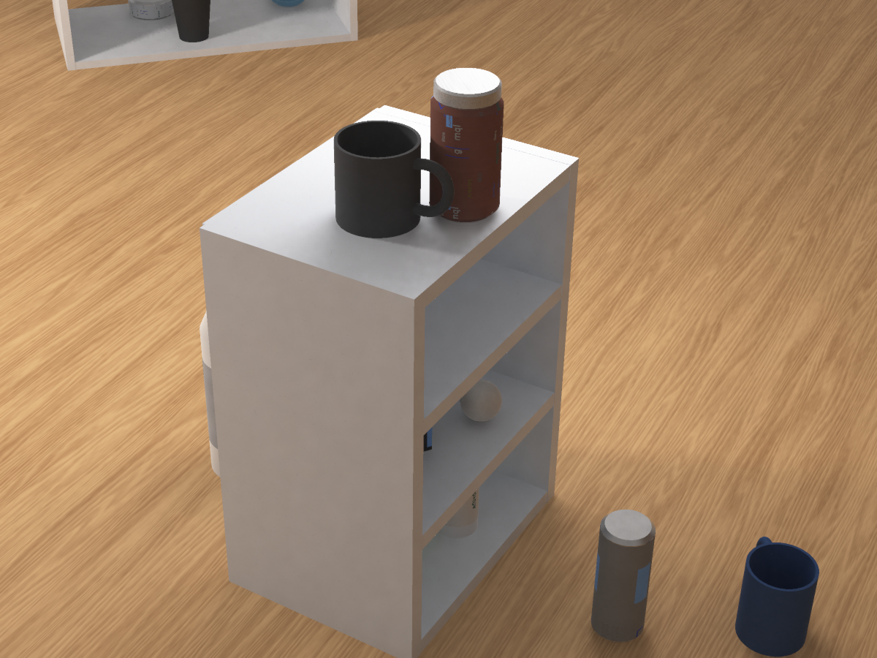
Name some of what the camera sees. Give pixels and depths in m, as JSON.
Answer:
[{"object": "jar", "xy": [467, 141], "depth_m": 1.290}, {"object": "mug", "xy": [774, 608], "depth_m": 1.444}]

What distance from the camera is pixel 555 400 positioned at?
1592mm

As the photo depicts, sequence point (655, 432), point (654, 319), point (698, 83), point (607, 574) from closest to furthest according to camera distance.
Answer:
point (607, 574) → point (655, 432) → point (654, 319) → point (698, 83)

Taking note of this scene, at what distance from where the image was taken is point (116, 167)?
7.649 feet

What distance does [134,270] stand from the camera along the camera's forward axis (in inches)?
81.64

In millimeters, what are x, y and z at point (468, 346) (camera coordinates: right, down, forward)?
(28, 16, 1416)

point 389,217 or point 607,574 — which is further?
point 607,574

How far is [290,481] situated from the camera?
1426mm

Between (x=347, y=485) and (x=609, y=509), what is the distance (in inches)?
15.44

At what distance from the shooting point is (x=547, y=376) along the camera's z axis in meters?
1.58

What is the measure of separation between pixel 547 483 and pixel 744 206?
2.544ft

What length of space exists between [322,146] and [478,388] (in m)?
0.29

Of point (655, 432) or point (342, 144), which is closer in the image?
point (342, 144)

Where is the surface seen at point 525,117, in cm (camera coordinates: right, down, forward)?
(14.5, -35.4, 250.3)

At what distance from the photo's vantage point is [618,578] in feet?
4.72

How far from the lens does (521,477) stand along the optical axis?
5.480 feet

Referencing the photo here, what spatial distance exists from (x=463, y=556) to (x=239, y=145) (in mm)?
1049

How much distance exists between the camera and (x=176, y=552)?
1.59 m
